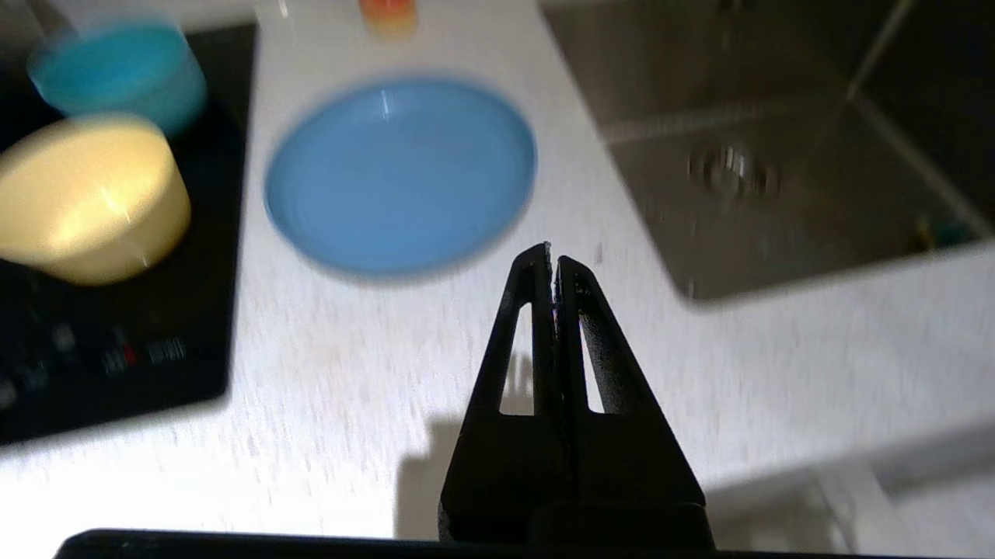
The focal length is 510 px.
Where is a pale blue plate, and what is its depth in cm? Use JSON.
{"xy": [400, 175], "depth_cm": 40.2}
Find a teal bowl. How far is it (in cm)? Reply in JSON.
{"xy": [120, 74], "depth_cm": 44.6}
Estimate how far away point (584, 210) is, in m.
0.381
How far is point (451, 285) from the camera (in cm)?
34.7
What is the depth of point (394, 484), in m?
0.280
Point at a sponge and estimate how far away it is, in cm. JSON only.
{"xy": [944, 230], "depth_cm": 62.3}
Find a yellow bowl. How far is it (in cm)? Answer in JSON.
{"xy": [94, 199], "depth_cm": 39.3}
